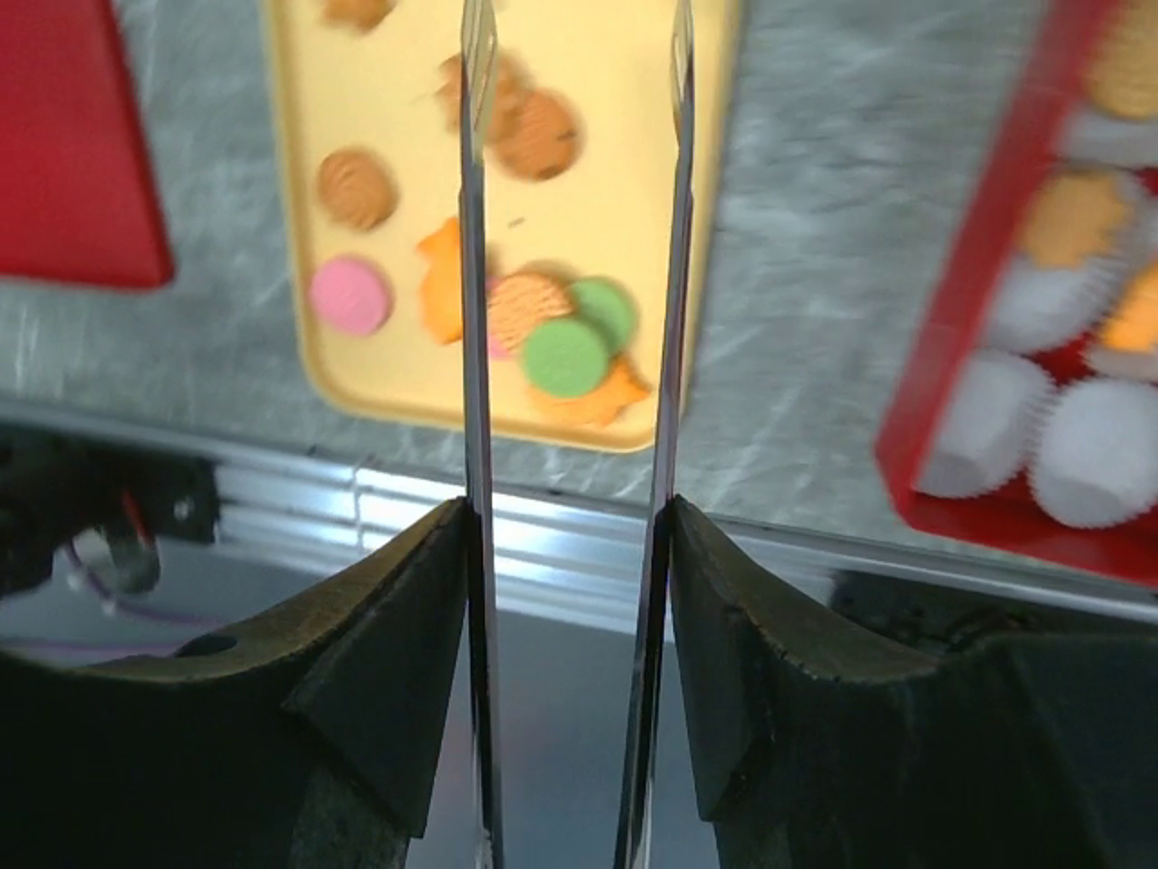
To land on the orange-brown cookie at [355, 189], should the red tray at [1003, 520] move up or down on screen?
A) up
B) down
A)
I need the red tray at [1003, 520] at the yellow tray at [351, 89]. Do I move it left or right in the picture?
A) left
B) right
A)
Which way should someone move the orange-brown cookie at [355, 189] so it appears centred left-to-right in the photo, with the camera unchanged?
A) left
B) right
B)
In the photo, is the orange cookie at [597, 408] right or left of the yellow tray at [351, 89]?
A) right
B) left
A)
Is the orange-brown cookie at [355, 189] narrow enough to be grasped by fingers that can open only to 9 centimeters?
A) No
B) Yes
B)
